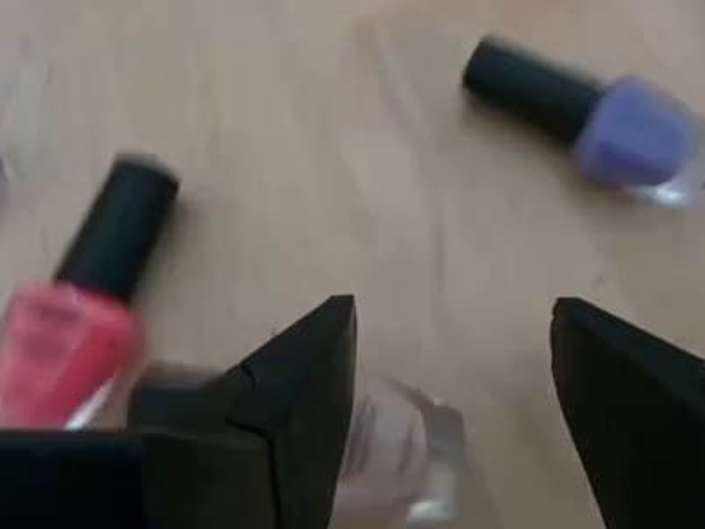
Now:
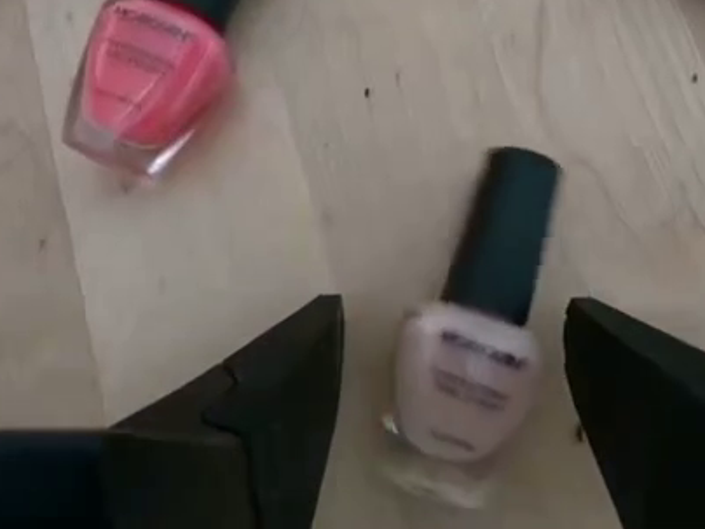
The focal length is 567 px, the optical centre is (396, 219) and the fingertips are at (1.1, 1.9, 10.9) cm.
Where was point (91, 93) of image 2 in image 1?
out of view
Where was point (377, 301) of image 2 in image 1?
out of view
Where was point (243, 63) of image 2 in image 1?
[153, 322]
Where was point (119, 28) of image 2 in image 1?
[23, 320]
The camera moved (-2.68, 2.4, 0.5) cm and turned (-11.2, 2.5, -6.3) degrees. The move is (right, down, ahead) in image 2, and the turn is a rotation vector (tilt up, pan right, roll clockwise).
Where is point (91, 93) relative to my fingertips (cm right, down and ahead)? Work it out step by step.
In image 1: out of view, so can't triangulate
Depth ≈ 9.7 cm
Right of the camera = (x - centre x) · depth / focal length = (91 - 396) · 9.7 / 567 = -5.2 cm
Down from the camera = (y - centre y) · depth / focal length = (93 - 219) · 9.7 / 567 = -2.2 cm
From the fingertips = (right, down, depth) - fingertips = (-5.2, -2.2, 9.7) - (1.1, 1.9, 10.9) = (-6.3, -4.1, -1.2) cm
Would closing now pinch that exact spot? no
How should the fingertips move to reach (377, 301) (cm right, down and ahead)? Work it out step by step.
In image 1: out of view, so can't triangulate
Depth ≈ 10.9 cm
Right of the camera = (x - centre x) · depth / focal length = (377 - 396) · 10.9 / 567 = -0.4 cm
Down from the camera = (y - centre y) · depth / focal length = (301 - 219) · 10.9 / 567 = 1.6 cm
From the fingertips = (right, down, depth) - fingertips = (-0.4, 1.6, 10.9) - (1.1, 1.9, 10.9) = (-1.5, -0.3, 0.0) cm
Would closing now pinch that exact spot? yes
